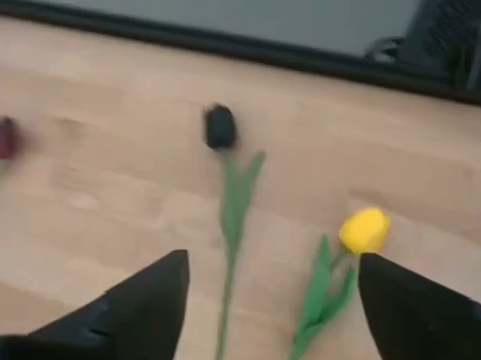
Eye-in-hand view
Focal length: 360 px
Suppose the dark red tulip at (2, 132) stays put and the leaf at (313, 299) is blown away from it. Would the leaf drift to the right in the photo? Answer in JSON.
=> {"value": "yes"}
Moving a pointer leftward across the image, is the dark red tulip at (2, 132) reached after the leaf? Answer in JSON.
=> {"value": "yes"}
